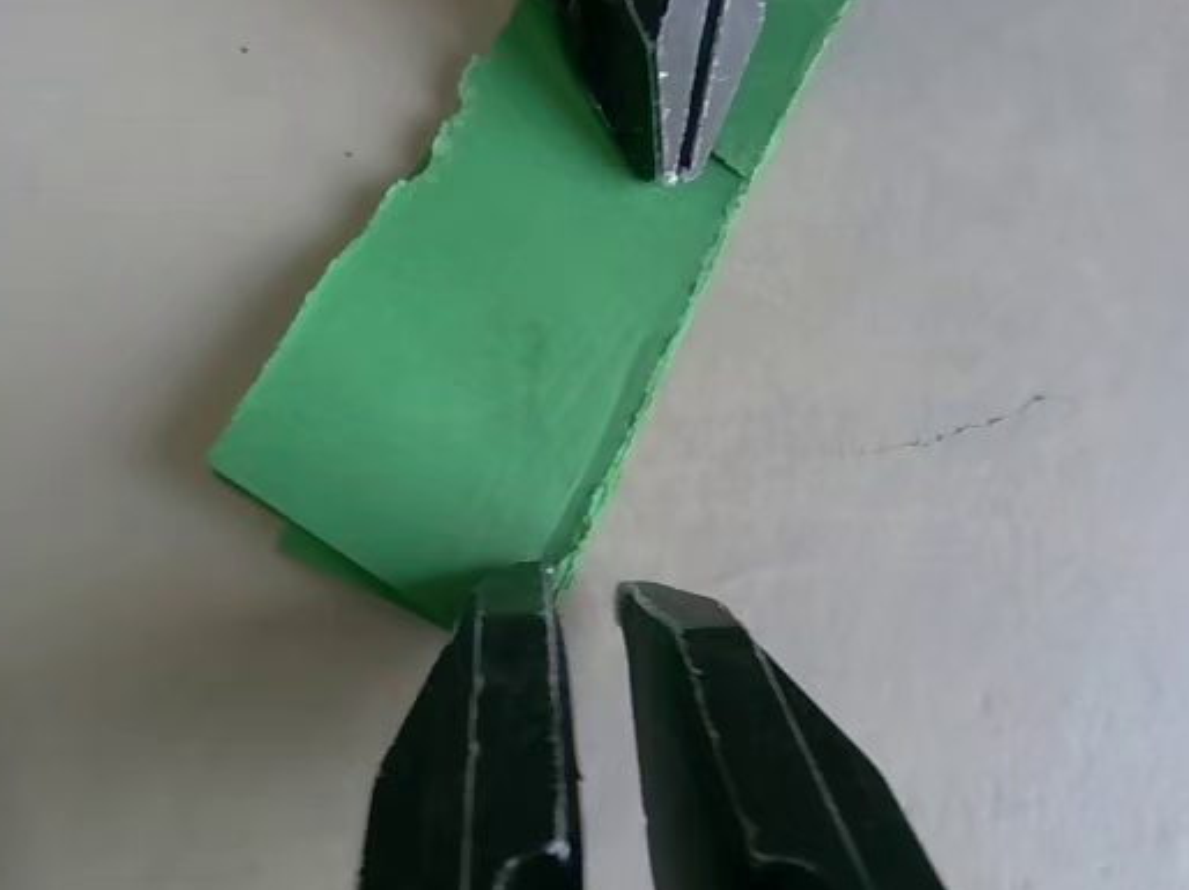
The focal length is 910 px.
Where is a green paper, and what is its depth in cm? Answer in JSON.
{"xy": [438, 426], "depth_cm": 10.7}
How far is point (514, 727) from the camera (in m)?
0.069
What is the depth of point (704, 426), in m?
0.117
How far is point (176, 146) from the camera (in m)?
0.108
